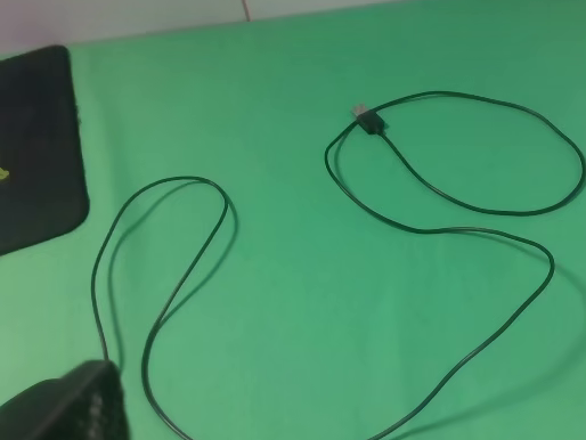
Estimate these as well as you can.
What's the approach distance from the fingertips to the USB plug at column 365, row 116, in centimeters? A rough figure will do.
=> 41 centimeters.
